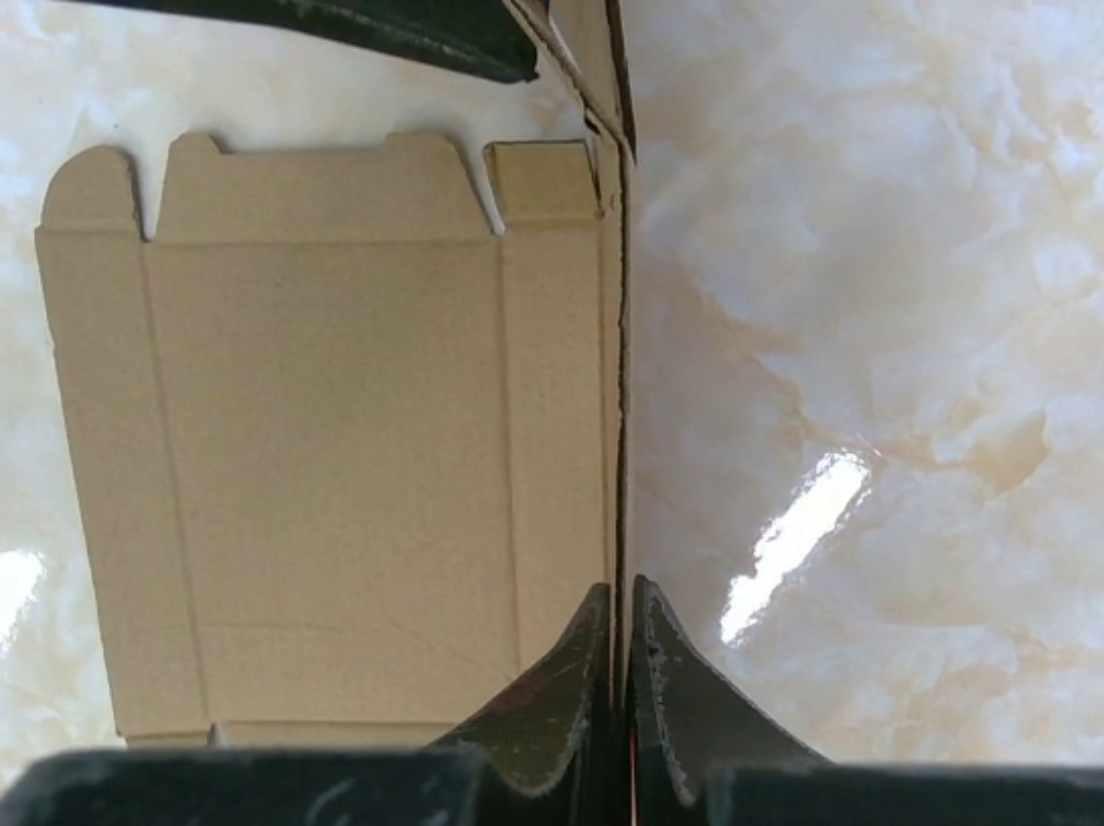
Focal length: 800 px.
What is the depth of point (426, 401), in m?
0.189
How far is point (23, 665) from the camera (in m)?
0.209
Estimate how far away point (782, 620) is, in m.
0.201
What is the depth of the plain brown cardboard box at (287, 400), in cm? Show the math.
Real span ≈ 13.8 cm
Endpoints: (70, 436), (620, 346)
Apparent span = sqrt((620 - 70)^2 + (436 - 346)^2) = 557 px
Depth = focal length * real span / apparent span = 800 * 13.8 / 557 = 19.8 cm
